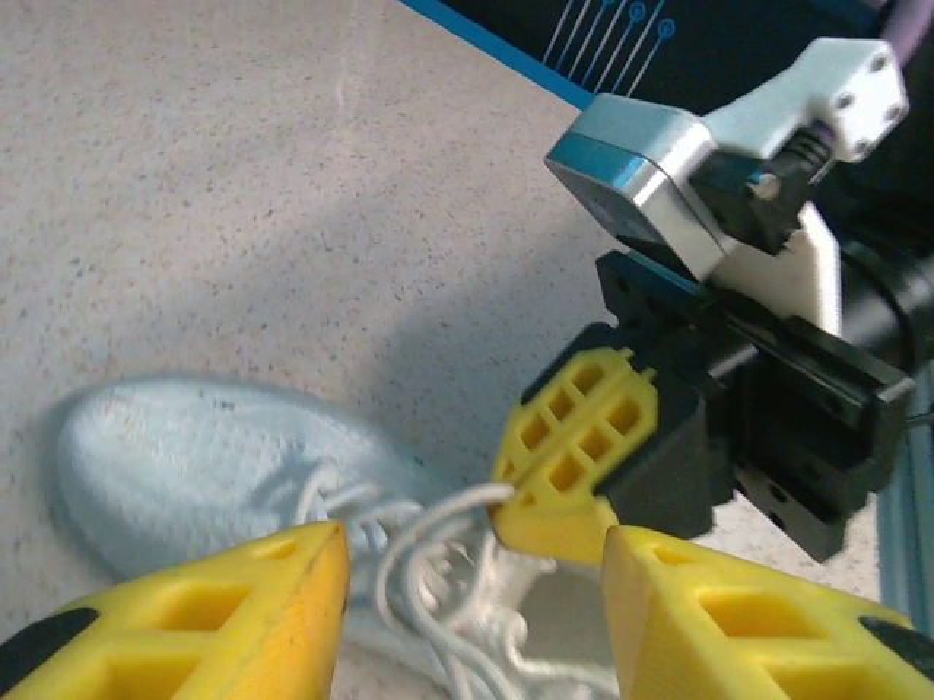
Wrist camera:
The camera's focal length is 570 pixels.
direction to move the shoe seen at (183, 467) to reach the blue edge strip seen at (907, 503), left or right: right
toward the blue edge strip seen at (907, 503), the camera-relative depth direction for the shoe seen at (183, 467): farther
